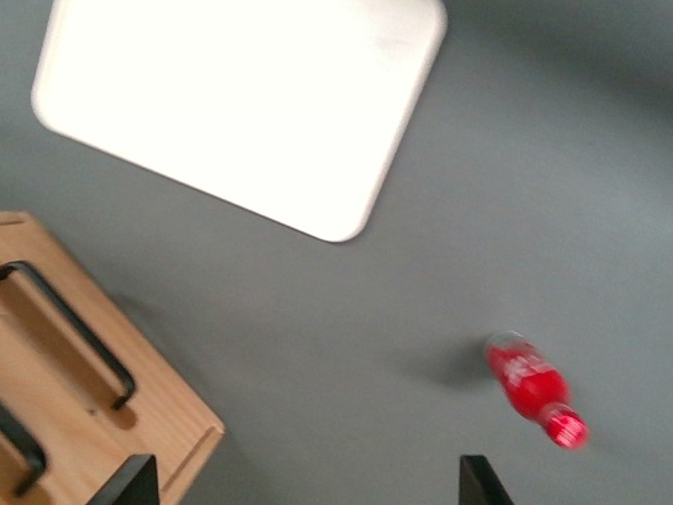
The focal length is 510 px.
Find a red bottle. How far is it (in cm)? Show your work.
Position in the image: (536, 388)
Endpoints: (517, 410), (557, 372)
Apparent span = sqrt((557 - 517)^2 + (410 - 372)^2) = 55 px
Physical span: about 5.1 cm
Depth = focal length * physical span / apparent span = 510 * 5.1 / 55 = 47.3 cm
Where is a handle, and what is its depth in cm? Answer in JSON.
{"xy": [23, 266], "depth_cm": 46.6}
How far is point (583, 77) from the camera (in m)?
0.515
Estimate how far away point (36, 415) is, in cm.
39.5
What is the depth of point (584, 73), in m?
0.514
